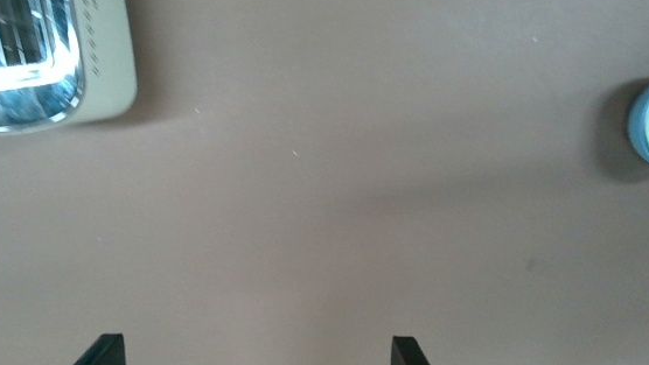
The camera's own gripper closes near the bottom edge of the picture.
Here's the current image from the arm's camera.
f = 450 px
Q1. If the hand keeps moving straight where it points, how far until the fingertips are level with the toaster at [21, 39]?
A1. ~27.6 centimeters

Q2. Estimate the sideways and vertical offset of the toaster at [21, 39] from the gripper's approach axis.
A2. left by 24.0 centimeters, up by 18.4 centimeters

